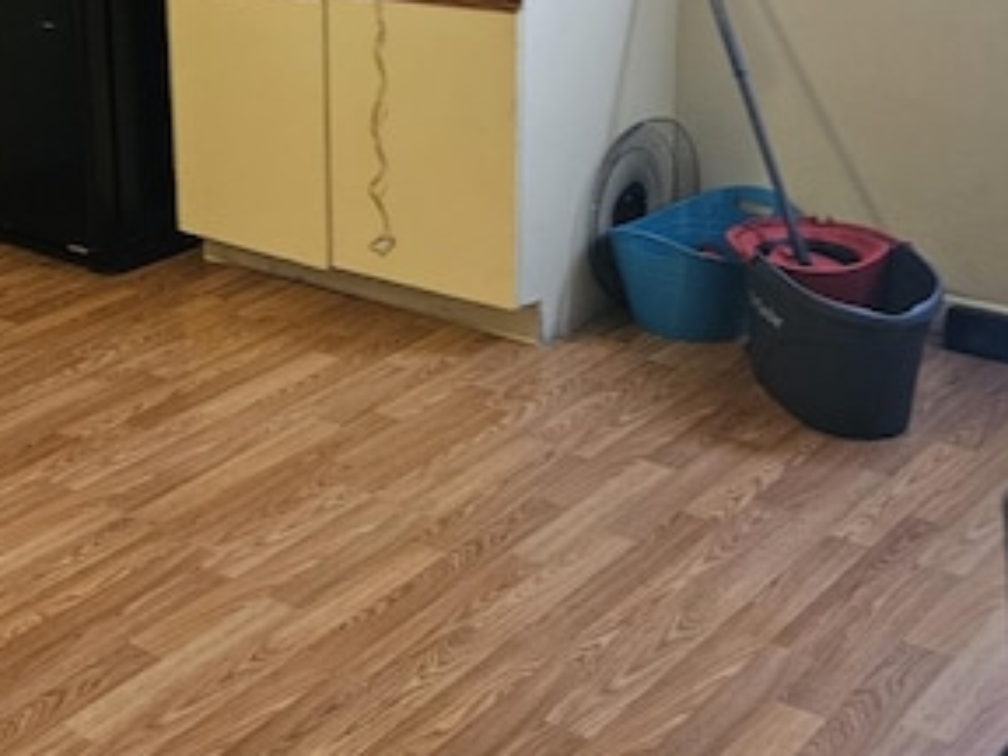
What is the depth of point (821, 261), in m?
3.02
